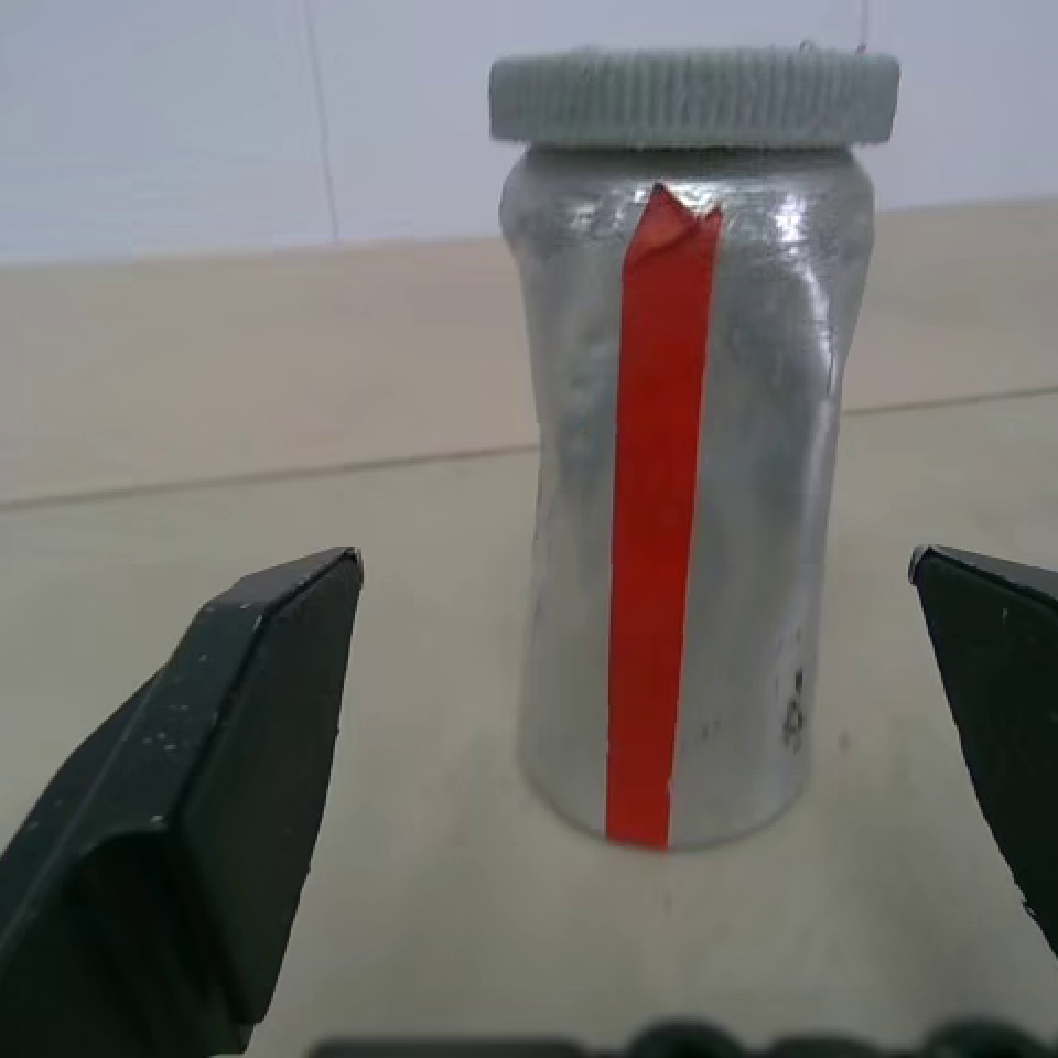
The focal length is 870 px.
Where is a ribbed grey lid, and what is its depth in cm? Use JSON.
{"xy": [739, 98], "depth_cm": 8.7}
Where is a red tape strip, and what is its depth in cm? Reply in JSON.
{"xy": [671, 258], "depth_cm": 9.4}
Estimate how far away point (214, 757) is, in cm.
6.3
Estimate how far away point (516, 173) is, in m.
0.105
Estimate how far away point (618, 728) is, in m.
0.121
